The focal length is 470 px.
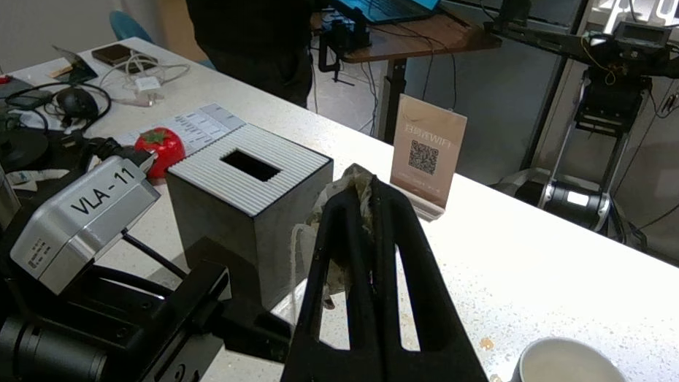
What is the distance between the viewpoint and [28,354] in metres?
0.184

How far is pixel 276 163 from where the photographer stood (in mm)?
537

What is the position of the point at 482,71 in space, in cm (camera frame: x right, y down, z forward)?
(50.5, -42.1, 168.6)

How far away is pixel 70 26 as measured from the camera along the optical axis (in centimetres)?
207.0

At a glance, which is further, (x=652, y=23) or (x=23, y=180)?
(x=652, y=23)

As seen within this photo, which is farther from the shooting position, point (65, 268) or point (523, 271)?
point (523, 271)

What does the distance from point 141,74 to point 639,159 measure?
1489 mm

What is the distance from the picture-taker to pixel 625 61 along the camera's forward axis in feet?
3.881

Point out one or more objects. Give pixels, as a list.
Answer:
- tea bag (340,186)

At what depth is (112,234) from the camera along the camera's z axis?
18.4 cm

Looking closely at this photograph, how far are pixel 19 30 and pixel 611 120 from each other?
2179 millimetres

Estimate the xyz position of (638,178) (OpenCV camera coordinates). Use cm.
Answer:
(97.5, -3.9, 154.1)

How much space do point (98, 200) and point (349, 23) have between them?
126.3cm

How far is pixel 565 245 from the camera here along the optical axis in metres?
0.661

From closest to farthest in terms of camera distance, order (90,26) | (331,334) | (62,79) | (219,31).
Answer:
(331,334) < (62,79) < (219,31) < (90,26)

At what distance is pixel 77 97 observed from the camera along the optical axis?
92.4 cm

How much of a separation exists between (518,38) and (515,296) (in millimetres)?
1097

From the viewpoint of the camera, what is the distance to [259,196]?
490 millimetres
